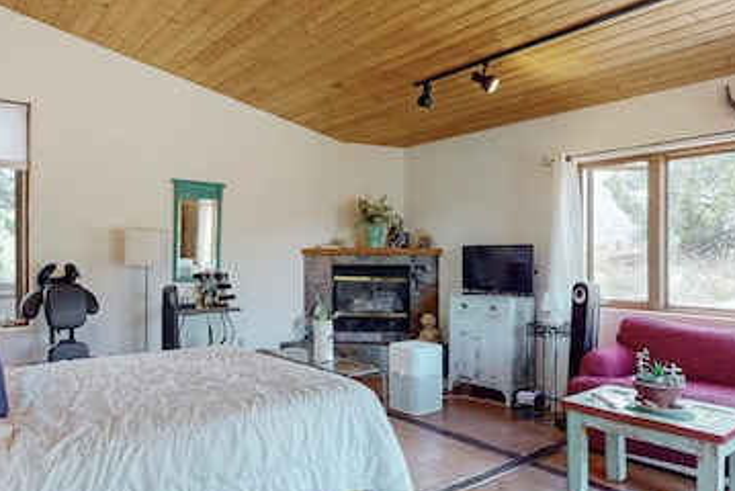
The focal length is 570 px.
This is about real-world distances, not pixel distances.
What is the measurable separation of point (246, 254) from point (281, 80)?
1.72 m

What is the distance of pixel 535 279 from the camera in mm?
5121

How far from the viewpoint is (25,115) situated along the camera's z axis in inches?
176

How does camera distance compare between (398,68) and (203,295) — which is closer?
(398,68)

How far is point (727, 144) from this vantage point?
4102 millimetres

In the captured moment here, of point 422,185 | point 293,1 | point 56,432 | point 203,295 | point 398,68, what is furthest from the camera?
point 422,185

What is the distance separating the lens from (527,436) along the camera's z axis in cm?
409

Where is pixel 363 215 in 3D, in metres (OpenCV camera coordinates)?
(-0.06, -0.32, 6.20)

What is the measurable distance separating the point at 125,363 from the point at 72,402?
0.77 m

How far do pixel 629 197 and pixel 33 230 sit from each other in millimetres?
4827

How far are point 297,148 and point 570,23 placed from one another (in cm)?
316

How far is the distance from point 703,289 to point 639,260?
502 mm

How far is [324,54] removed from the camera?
4.28m

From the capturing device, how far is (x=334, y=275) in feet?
20.0

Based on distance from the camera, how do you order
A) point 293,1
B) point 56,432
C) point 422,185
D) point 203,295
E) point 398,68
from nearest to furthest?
point 56,432 < point 293,1 < point 398,68 < point 203,295 < point 422,185

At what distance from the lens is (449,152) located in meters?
5.94

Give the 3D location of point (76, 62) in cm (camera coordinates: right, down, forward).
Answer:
(-242, -152, 467)

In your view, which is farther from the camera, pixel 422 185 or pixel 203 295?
pixel 422 185

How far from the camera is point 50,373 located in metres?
2.82

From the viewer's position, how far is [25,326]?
4453 mm

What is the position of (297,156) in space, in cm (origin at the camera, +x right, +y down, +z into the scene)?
(-74, -93, 596)

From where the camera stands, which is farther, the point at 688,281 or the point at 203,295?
the point at 203,295

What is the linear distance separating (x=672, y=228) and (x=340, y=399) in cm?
327
